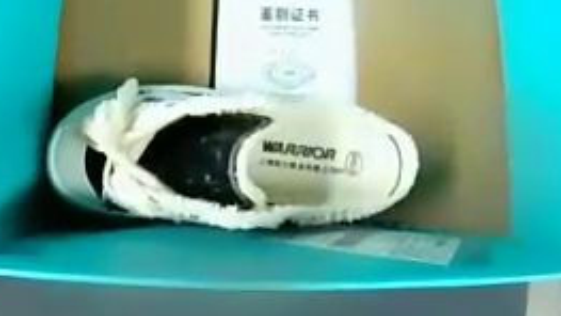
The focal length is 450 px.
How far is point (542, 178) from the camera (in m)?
0.296
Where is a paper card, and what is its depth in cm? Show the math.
Pixel: (286, 37)
Opposite edges: (215, 37), (354, 45)
Apparent size = sqrt((354 - 215)^2 + (45 - 37)^2) = 139 px
True size ≈ 11.1 cm
Depth = focal length * true size / apparent size = 450 * 11.1 / 139 = 35.9 cm
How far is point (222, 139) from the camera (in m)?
0.265
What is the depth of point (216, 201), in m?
0.264
